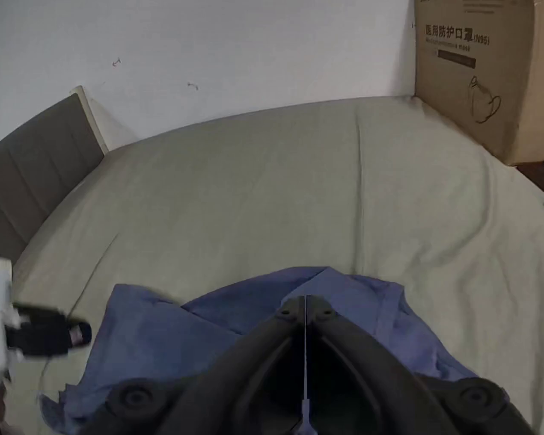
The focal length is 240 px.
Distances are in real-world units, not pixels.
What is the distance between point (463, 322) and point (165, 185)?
2.165ft

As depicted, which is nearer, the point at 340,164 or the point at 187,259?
the point at 187,259

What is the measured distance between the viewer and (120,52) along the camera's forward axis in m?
0.76

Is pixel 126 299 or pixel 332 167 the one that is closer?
pixel 126 299

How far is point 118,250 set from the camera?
1.447 feet

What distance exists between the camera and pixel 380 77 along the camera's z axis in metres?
0.79

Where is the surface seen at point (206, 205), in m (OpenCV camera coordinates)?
(-0.132, -0.023, 0.485)

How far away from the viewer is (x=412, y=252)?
0.30 metres

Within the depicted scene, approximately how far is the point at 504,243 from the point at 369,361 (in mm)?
374

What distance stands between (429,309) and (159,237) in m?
0.45

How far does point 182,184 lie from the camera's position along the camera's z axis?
57.2 centimetres

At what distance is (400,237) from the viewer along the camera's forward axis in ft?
1.05

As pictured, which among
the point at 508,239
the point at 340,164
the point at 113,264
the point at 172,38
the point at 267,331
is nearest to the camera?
the point at 267,331

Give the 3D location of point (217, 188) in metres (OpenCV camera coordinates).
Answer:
(-0.121, -0.062, 0.524)

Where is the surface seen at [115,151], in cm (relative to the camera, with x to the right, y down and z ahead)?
(-77.8, -30.3, 101.7)

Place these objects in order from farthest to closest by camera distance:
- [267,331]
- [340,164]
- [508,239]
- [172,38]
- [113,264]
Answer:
[172,38] > [340,164] > [113,264] > [508,239] > [267,331]

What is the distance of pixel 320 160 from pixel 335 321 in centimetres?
47.5

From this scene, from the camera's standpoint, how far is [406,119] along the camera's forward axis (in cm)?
61.5

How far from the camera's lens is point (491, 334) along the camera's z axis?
18.0 cm

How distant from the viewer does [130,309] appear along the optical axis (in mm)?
328

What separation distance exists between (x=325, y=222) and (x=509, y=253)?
300 mm

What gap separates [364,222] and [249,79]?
2.515ft

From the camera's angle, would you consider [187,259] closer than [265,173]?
Yes
